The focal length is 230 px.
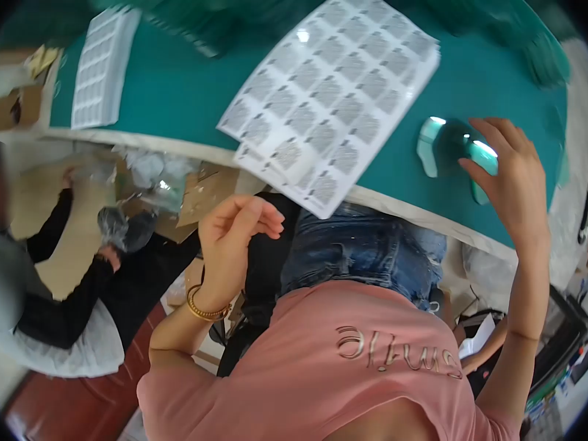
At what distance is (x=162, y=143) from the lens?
290 mm

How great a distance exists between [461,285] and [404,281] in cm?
144.6

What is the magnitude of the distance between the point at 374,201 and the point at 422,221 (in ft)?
0.249

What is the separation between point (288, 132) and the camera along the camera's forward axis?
0.782 feet

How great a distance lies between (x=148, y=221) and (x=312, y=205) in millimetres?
617

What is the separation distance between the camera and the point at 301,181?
10.05 inches

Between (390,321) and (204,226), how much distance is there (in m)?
0.204

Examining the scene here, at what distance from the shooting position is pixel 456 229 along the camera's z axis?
261 mm

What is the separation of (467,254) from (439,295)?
0.668 metres

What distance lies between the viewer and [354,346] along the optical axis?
0.170 m

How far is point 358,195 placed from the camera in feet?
0.892

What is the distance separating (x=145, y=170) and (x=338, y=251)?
0.753 metres

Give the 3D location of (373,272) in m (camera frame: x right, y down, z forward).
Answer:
(0.120, 0.078, 0.320)

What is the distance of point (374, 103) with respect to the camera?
0.669 ft

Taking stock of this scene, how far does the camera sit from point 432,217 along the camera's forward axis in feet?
0.866

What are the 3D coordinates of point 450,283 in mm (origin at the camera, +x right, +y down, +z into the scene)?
(1122, 448, 1294)

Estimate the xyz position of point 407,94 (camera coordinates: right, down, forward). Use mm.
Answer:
(129, -142, 203)

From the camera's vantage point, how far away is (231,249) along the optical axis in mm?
198
